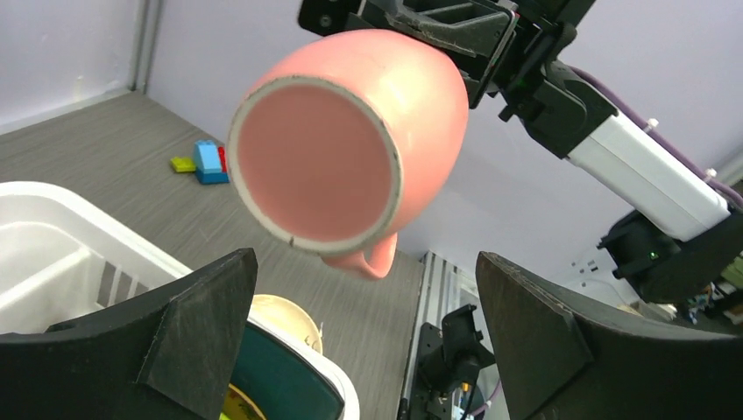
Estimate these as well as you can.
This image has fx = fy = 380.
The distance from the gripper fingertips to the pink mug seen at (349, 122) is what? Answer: 6.0 centimetres
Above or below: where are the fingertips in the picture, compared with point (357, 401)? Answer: above
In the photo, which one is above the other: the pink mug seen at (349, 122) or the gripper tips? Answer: the pink mug seen at (349, 122)
